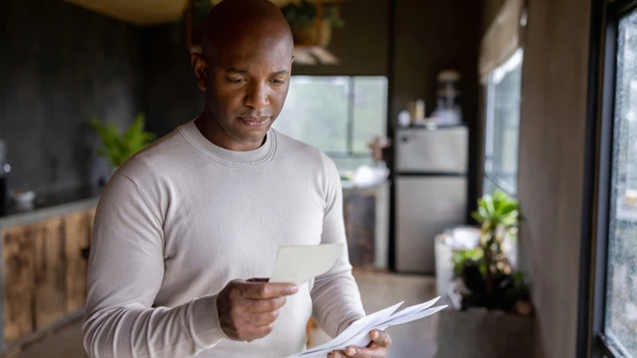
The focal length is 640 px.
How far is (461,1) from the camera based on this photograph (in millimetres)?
6632

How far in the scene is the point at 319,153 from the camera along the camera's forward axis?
1483 millimetres

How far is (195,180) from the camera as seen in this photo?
127 cm

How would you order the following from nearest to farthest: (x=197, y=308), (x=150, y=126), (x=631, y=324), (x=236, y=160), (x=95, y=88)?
(x=197, y=308) < (x=236, y=160) < (x=631, y=324) < (x=95, y=88) < (x=150, y=126)

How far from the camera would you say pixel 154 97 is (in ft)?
24.4

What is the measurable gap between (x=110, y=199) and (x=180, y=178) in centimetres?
14

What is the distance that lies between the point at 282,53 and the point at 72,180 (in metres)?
5.31

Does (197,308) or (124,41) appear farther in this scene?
(124,41)

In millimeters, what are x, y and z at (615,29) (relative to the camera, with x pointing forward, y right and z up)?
(2098, 984, 495)

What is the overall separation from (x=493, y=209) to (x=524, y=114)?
60 cm

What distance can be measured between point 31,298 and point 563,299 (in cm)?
334

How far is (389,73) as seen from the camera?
6.91 m

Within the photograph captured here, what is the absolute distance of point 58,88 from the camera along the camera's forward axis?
5.71m

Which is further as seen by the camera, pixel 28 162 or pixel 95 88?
pixel 95 88

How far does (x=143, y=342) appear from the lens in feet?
3.65

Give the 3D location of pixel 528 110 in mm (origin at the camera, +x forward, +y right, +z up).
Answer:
(3580, 1180, 383)

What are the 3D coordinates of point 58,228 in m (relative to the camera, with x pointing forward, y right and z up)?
(4.48, -1.81, -0.34)

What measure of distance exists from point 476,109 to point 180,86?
3.32 metres

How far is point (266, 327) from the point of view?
106 cm

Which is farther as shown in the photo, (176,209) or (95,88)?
(95,88)

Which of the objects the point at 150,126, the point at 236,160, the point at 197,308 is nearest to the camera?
the point at 197,308

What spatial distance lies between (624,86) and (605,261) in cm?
59

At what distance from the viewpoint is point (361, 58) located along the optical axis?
22.8 ft
